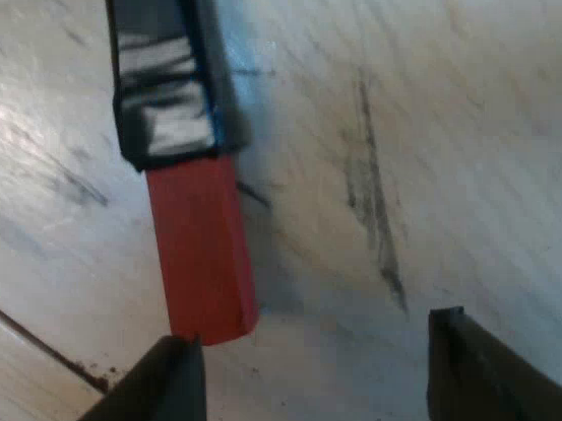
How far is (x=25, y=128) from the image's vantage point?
0.17m

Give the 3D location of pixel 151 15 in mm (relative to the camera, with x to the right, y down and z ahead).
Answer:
(-29, -44, 143)

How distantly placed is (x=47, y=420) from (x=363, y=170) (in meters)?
0.12

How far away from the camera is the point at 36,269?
0.18 meters

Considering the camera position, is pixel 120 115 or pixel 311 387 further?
pixel 311 387

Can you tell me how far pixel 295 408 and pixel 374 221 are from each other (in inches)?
2.50

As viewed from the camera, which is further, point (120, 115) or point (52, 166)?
point (52, 166)

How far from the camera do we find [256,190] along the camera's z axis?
0.18 meters

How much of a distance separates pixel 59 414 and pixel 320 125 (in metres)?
0.12

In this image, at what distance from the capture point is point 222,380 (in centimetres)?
18.9

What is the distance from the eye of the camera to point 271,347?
0.616ft

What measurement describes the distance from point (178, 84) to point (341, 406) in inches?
4.35

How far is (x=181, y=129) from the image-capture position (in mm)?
147

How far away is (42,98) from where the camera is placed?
0.17 metres

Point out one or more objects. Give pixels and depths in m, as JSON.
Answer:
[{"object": "dark handle", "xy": [166, 65], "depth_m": 0.145}]

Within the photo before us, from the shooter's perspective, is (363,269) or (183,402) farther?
(363,269)

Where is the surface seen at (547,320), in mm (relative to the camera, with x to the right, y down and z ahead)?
(82, 34, 191)

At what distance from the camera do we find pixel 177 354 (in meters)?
0.10
